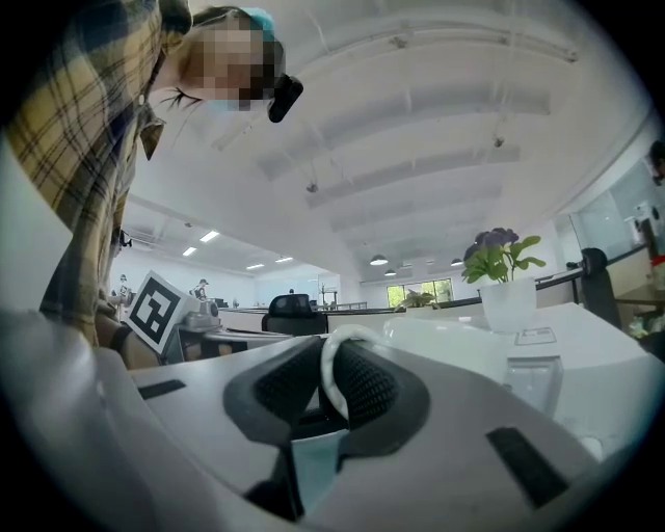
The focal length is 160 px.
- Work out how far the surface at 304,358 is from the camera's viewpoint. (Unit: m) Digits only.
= 0.083
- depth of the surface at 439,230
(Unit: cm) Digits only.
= 461.3
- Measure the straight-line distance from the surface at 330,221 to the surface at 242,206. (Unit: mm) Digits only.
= 2556
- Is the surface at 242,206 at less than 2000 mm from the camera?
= no
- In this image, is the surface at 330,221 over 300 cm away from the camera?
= yes
